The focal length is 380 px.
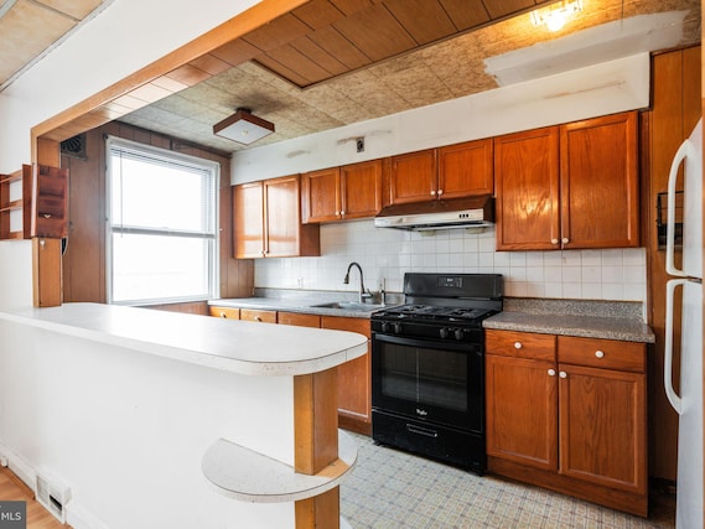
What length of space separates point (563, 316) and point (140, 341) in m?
2.54

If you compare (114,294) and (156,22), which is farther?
(114,294)

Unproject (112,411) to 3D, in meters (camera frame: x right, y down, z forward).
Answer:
(-1.11, 0.68, 1.69)

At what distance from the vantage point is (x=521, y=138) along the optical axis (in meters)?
2.62

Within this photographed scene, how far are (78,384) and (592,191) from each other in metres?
3.14

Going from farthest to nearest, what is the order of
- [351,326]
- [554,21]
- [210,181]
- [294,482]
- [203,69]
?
[210,181]
[351,326]
[554,21]
[203,69]
[294,482]

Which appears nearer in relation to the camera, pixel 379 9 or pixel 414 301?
pixel 379 9

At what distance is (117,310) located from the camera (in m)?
2.02

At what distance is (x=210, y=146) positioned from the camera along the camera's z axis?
12.8 feet

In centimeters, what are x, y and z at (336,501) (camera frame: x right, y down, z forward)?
(-5, 71, 113)

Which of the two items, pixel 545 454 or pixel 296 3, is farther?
pixel 545 454

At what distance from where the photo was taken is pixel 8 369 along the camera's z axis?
2.52 metres

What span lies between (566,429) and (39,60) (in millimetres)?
3760

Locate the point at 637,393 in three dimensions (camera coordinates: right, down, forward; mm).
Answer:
(1466, 665, 2011)

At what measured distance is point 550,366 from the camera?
87.5 inches

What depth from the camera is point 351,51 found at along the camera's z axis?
2105mm

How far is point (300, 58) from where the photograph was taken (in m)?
2.17

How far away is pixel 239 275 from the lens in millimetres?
4265

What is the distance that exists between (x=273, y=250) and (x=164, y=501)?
103 inches

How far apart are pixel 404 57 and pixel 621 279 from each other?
6.50 feet

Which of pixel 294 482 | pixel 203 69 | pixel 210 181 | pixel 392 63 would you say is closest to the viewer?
pixel 294 482

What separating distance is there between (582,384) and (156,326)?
220 cm

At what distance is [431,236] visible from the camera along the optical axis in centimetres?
325
